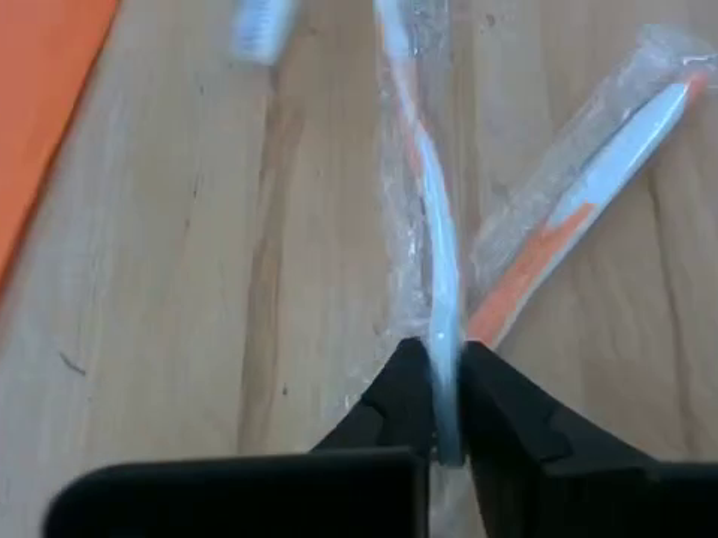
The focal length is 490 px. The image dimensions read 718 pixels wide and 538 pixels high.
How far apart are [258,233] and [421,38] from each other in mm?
86

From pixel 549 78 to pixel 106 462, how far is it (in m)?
0.17

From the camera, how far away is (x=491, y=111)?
0.493 ft

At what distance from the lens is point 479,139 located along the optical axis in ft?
0.48

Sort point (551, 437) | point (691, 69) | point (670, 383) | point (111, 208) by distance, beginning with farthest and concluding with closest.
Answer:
point (111, 208), point (691, 69), point (670, 383), point (551, 437)

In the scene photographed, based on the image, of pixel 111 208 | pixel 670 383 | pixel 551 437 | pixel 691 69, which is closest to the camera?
pixel 551 437

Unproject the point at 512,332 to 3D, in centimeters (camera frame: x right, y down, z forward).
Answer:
(4.1, 1.7, 12.6)

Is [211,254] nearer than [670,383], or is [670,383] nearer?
[670,383]

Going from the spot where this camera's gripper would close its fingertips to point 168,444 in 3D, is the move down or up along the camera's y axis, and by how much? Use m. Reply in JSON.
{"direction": "down", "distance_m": 0.029}

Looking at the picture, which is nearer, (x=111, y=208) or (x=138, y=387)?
(x=138, y=387)

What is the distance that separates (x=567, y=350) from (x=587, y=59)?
94mm

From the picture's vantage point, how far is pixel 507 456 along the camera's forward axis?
0.07 metres

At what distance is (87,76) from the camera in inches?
7.49

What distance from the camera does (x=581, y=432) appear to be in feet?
0.21

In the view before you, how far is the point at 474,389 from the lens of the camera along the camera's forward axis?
85 millimetres

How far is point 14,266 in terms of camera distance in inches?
6.66

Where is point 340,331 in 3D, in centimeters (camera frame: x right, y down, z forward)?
(-0.5, 1.8, 13.8)

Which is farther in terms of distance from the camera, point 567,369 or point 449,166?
point 449,166

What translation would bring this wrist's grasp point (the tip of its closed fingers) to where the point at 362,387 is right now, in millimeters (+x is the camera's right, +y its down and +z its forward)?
(-18, 12, 24)

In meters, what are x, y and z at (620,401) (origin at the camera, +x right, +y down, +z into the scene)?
(0.066, 0.034, 0.117)

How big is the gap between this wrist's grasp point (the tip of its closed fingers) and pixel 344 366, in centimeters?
3.6

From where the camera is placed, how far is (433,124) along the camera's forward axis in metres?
0.15

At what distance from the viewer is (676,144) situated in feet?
0.44

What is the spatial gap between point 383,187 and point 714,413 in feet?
0.35

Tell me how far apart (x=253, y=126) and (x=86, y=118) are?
0.07 m

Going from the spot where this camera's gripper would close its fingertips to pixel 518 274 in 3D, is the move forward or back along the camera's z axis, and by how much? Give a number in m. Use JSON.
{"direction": "forward", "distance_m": 0.021}
